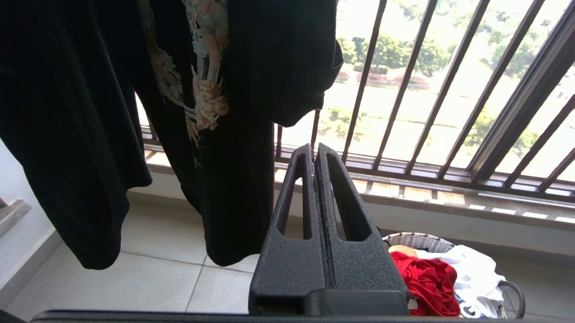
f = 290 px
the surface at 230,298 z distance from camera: 106.9 cm
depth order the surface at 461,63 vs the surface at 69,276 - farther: The surface at 69,276
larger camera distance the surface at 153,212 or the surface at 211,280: The surface at 153,212
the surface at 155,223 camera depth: 127.2 cm
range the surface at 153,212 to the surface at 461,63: 130.9 cm
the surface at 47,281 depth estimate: 107.3 cm
